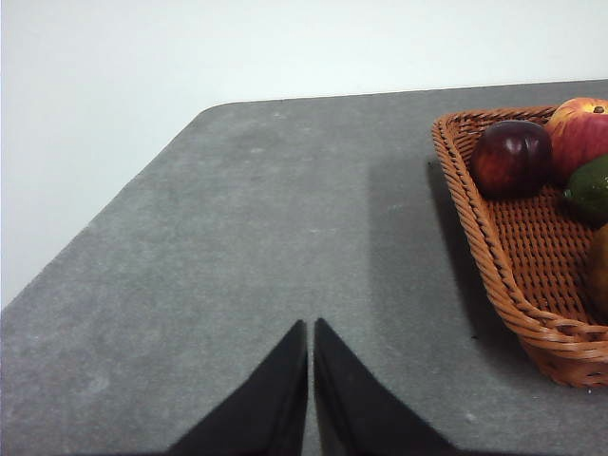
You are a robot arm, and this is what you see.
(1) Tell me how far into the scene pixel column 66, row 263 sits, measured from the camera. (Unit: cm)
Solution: 37.4 centimeters
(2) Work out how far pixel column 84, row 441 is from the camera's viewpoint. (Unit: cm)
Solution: 22.9 centimeters
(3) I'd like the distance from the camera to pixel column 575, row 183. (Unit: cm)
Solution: 31.8 centimeters
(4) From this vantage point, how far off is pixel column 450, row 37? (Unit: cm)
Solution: 65.7 centimeters
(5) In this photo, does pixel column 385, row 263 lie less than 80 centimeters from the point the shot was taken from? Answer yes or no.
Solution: Yes
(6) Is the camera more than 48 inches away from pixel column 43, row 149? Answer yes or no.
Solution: No
